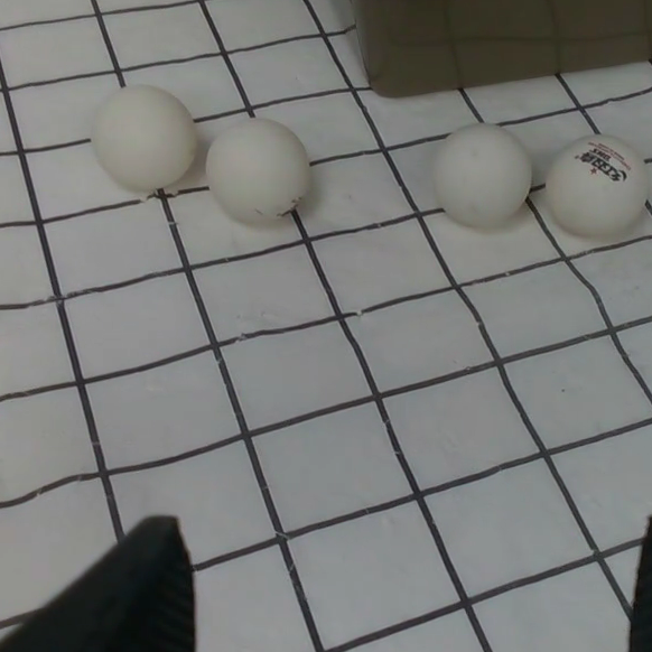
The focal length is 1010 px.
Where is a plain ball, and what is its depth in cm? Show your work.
Position in the image: (143, 127)
Endpoints: (106, 100), (182, 176)
Size in pixels = sqrt((182 - 106)^2 + (176 - 100)^2) = 107 px
Physical size ≈ 4.1 cm
Depth = focal length * physical size / size in pixels = 1010 * 4.1 / 107 = 38.7 cm
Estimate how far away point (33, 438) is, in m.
0.343
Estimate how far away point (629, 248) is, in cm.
42.0
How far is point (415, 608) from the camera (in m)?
0.321
